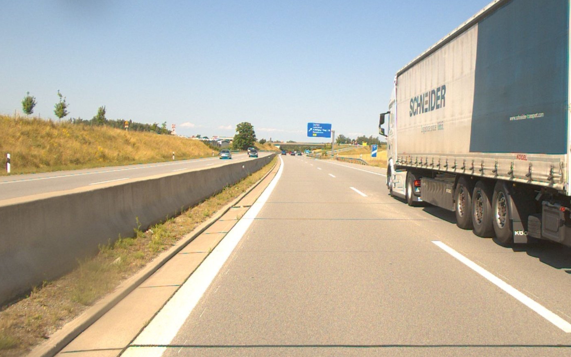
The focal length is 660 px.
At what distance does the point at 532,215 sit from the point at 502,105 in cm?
196

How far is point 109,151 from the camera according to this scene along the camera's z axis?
226ft

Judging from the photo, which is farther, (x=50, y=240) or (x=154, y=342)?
(x=50, y=240)

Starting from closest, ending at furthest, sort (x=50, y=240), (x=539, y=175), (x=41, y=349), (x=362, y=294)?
(x=41, y=349)
(x=362, y=294)
(x=50, y=240)
(x=539, y=175)

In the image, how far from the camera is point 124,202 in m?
11.2

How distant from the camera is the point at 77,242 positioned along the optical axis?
28.3ft

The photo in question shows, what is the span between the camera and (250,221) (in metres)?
14.8

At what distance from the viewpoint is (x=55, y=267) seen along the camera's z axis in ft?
24.9

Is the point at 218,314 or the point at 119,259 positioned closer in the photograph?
the point at 218,314

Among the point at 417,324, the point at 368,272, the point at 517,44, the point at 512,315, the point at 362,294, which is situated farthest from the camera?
the point at 517,44

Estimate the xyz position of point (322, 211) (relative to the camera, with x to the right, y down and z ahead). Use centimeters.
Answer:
(97, 81, 1724)

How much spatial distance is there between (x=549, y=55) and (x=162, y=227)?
7.43 meters

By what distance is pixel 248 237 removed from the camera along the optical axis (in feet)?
39.1

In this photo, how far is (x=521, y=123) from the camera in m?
9.80

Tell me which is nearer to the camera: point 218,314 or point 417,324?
point 417,324

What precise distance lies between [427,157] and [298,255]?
25.6 ft

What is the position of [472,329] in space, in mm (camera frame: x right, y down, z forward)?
(1663, 1274, 5848)

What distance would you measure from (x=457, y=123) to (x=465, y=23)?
77.9 inches

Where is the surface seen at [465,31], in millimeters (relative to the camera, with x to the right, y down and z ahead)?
(3610, -2805, 13021)

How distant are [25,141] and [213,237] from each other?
43.7 meters

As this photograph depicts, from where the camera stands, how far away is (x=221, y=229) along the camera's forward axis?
13455 millimetres

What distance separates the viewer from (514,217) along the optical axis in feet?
34.7

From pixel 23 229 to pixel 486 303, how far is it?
4874 mm
